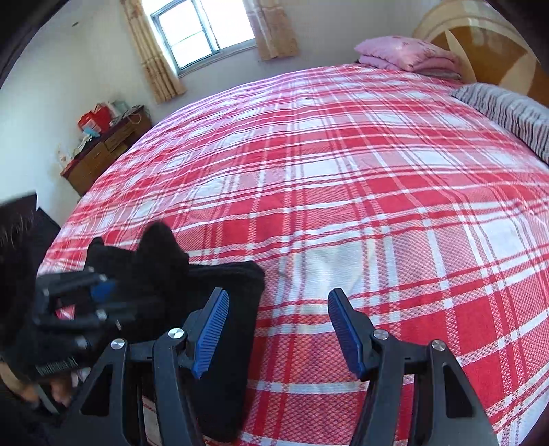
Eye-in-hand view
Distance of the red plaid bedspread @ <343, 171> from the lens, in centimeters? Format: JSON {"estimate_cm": 24.6}
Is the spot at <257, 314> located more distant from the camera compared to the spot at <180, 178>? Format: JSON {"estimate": false}
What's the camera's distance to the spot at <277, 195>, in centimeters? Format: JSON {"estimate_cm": 25.0}
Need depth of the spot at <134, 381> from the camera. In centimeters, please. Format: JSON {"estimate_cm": 5.1}
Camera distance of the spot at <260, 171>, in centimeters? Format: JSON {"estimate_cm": 30.4}
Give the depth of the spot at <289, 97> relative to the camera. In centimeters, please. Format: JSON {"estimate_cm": 55.4}
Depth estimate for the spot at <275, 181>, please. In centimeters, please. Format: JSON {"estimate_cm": 27.5}
